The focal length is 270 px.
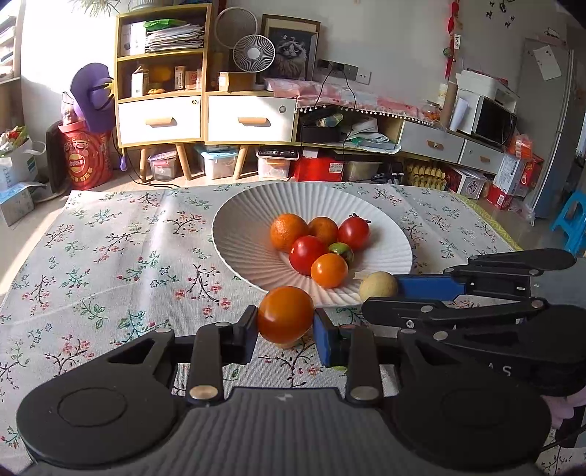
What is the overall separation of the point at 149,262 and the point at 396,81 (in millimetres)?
1535

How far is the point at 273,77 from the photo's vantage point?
109.1cm

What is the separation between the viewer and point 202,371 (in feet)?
0.228

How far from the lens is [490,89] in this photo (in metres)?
0.961

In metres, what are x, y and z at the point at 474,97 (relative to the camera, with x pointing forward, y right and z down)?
(1.054, 1.042, -0.843)

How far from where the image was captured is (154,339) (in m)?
0.084

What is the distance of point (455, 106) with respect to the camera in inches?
43.57

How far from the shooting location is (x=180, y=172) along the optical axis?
3.725ft

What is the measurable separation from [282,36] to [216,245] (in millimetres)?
1237

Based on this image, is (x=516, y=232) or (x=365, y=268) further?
(x=516, y=232)

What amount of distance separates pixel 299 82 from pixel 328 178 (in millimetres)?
466

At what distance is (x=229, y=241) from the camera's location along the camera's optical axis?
253 mm

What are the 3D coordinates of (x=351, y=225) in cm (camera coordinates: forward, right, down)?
(27.7, 6.9, -2.7)

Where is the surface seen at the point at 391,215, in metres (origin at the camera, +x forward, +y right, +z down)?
(0.396, 0.164, -0.055)

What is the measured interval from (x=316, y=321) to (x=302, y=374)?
3.22 inches

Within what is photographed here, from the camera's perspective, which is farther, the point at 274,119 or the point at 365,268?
the point at 274,119

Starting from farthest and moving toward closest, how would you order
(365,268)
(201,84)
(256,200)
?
(201,84) → (256,200) → (365,268)

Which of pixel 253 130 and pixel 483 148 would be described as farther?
pixel 483 148

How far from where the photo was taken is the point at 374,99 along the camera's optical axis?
1067 mm

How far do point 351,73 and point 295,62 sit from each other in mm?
301

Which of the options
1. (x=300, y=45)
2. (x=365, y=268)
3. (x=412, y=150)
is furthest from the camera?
(x=412, y=150)

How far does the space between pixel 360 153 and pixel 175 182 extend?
2.786ft

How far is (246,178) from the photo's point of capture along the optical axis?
3.896 ft
